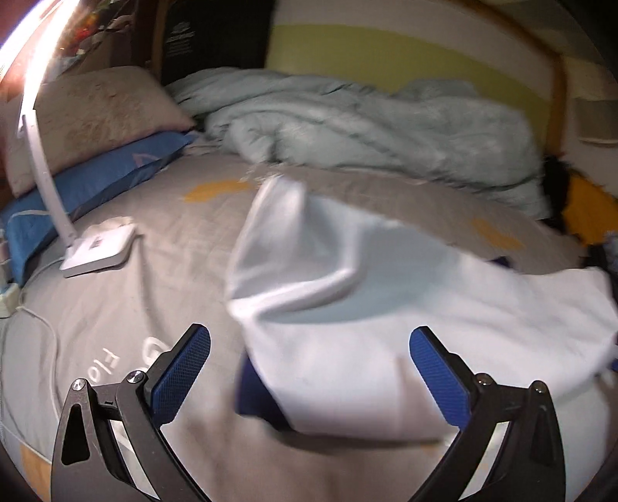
### Compute the depth of the white garment at column 406, row 309 in camera coordinates. (in mm)
Approximately 175 mm.

### Is a pale quilt in the frame? (yes/no)
Yes

### What depth does the camera see the grey bedsheet at column 162, row 278 at, in mm?
I'd estimate 224 mm.

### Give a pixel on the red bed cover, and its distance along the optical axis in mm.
I'd need a view that shows the red bed cover, and this one doesn't.

